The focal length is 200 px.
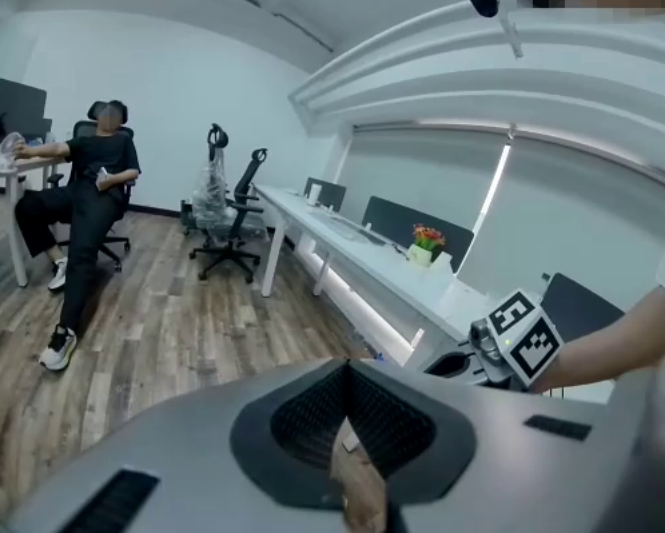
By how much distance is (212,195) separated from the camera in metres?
1.32

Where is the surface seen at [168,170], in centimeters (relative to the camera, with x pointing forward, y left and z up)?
(204.8, 210.4, 120.1)

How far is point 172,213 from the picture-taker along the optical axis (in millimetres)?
2300

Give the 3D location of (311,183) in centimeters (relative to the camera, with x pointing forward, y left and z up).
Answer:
(216.2, 24.0, 93.0)

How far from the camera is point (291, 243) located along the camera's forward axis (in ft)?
9.51

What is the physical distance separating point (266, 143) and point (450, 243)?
2.69 metres

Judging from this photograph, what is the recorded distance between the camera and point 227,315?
4.061 ft

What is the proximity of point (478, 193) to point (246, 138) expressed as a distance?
2.75m

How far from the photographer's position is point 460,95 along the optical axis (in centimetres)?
96.5

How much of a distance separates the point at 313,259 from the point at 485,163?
2.05m

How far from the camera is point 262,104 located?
220.9cm

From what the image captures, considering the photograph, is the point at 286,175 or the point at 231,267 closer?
the point at 231,267

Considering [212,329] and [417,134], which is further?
[417,134]

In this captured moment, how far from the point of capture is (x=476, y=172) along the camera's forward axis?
3.538 feet

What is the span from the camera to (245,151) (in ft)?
7.87

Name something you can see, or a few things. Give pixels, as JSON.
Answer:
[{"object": "thin tan scrap", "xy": [361, 470]}]

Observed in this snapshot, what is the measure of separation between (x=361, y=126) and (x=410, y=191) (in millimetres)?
1205

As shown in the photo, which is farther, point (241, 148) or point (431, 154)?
point (241, 148)
